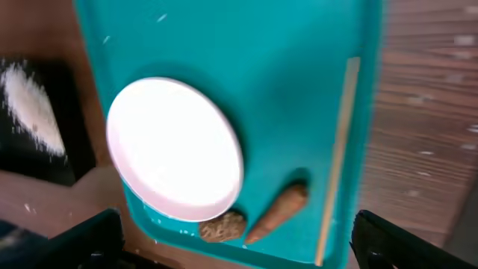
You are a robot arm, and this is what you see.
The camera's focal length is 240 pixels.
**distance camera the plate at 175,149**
30.6 centimeters

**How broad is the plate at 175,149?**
18.8 centimeters

